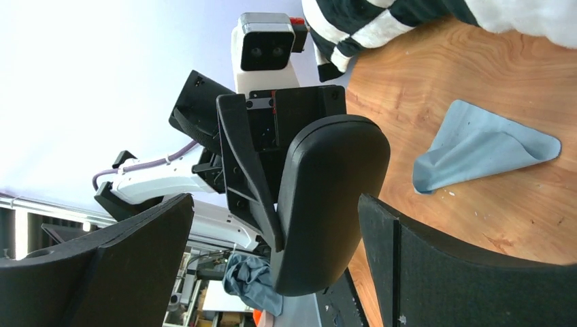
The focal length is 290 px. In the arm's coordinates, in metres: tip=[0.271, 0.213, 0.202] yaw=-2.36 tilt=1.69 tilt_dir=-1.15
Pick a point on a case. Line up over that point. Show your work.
Case: pixel (326, 204)
Going straight down, the gripper lands at: (569, 285)
Gap right in the picture ~ -0.001 m
Gap up in the picture ~ 0.012 m
Picture right, in the arm's axes = (cos(yaw), sin(yaw)) = (cos(-2.36), sin(-2.36)) = (-0.710, -0.704)
Picture up, in the arm's axes = (-sin(yaw), cos(yaw)) = (0.704, -0.710)
Move = gap right * picture right + gap up * picture up = -0.001 * (-0.710, -0.704) + 0.012 * (0.704, -0.710) = (0.009, -0.008) m
New position = tip + move = (0.271, 0.213) + (0.009, -0.008) = (0.280, 0.205) m
Length of the move = sqrt(0.009**2 + (-0.008)**2) = 0.012 m
Lined up already (within 0.02 m)? 0.012 < 0.02, so yes
